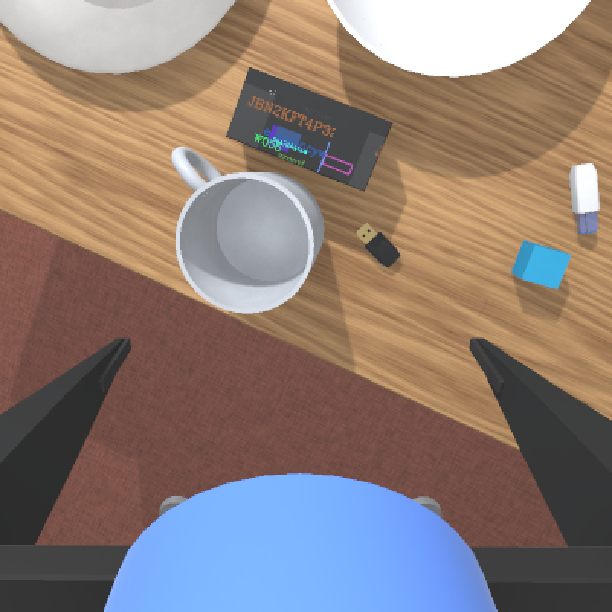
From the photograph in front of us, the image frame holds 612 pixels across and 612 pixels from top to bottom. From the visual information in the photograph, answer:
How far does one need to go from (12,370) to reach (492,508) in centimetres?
111.7

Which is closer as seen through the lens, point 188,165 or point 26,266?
point 188,165

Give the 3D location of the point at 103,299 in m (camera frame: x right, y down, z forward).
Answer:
(-0.444, -0.014, 1.093)

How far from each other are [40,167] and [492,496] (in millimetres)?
1077

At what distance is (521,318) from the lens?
0.394 m

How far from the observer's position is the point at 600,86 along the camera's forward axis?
0.346m

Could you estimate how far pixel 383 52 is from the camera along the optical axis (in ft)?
1.032

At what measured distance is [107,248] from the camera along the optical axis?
0.414 m

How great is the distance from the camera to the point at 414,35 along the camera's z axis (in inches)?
13.32

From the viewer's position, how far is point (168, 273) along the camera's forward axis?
415 mm

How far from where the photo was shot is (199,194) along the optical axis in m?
0.306

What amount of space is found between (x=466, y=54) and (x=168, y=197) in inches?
9.49

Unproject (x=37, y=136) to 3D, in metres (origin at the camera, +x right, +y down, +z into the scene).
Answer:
(-0.217, -0.137, 0.396)

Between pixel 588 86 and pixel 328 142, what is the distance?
187mm

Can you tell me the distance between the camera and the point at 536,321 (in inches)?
15.50
